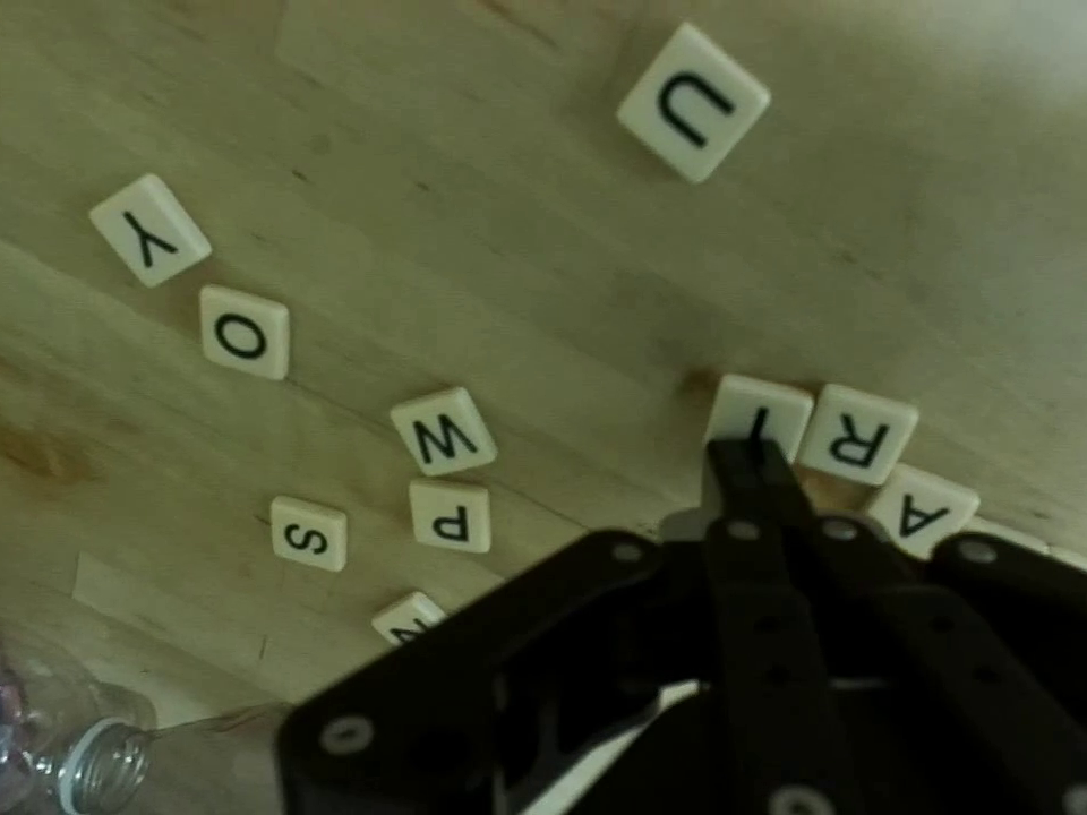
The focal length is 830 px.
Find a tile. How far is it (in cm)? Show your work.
Position in the image: (695, 103)
Edges: (653, 150), (731, 58)
Apparent size = √((731 − 653)² + (150 − 58)²) = 121 px
Physical size ≈ 1.9 cm
Distance from the camera = focal length × physical size ÷ apparent size = 830 × 1.9 ÷ 121 = 13.0 cm
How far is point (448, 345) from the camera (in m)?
0.176
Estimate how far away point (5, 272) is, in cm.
18.9
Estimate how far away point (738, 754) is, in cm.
7.4
